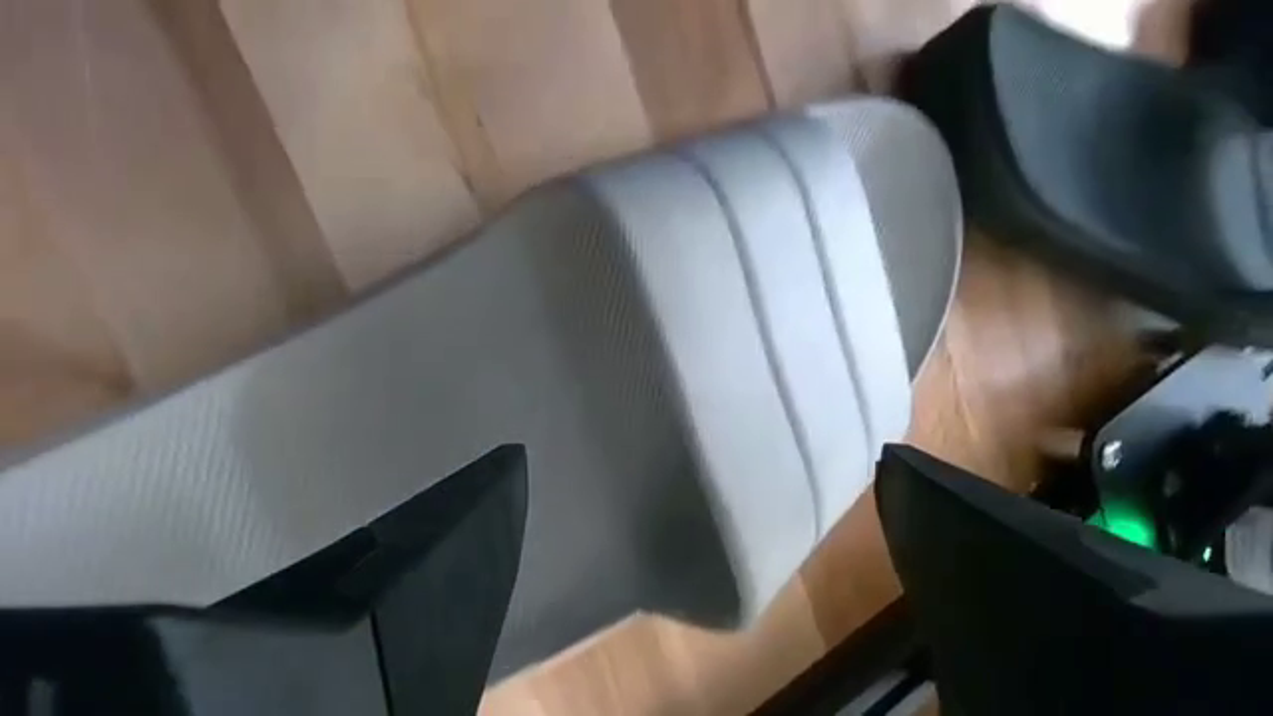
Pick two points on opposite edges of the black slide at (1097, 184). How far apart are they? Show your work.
Actual size ≈ 8.7 cm
Opposite edges: (1060, 263), (1156, 64)
Apparent size = √((1156 − 1060)² + (263 − 64)²) = 221 px
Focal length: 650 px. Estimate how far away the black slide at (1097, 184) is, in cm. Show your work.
Distance = focal length × actual size ÷ apparent size = 650 × 8.7 ÷ 221 = 25.6 cm
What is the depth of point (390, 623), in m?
0.061
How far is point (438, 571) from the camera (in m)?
0.071
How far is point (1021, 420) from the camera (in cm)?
26.1
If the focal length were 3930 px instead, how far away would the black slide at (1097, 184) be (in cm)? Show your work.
Distance = focal length × actual size ÷ apparent size = 3930 × 8.7 ÷ 221 = 154.7 cm
